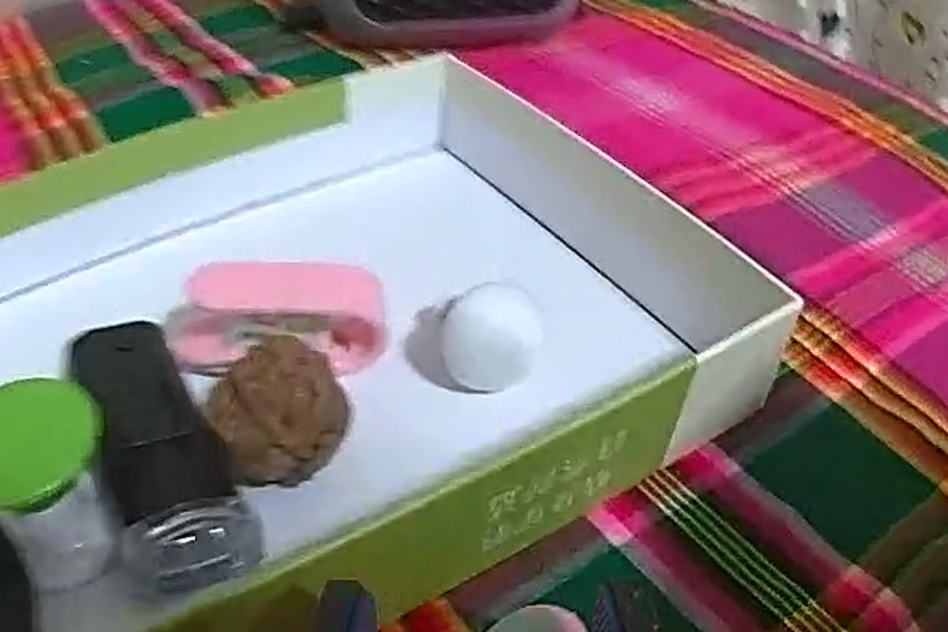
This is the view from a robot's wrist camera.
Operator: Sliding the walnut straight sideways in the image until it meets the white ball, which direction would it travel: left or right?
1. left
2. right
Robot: 2. right
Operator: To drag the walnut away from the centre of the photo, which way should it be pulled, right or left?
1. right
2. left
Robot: 2. left
